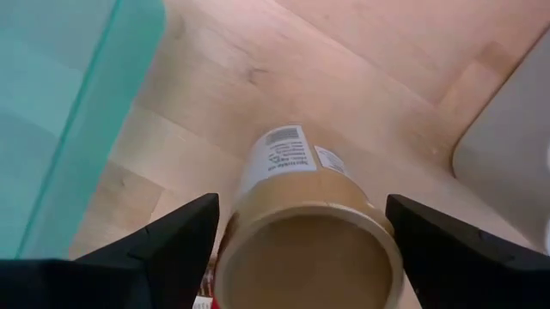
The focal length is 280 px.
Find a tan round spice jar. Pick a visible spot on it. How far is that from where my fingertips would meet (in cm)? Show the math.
Where the fingertips would meet: pixel (304, 203), depth ~ 10.9 cm
Tan round spice jar: pixel (302, 231), depth ~ 8.5 cm
Ahead = object depth - fingertip depth = 8.5 - 10.9 = -2.4 cm
Right of the fingertips ~ -0.3 cm
Down from the fingertips ~ 0.5 cm
Total distance = sqrt(ahead**2 + right**2 + down**2) = sqrt((-2.4)**2 + (-0.3)**2 + 0.5**2) = 2.5 cm
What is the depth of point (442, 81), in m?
0.17
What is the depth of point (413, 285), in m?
0.09
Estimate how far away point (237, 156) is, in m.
0.19
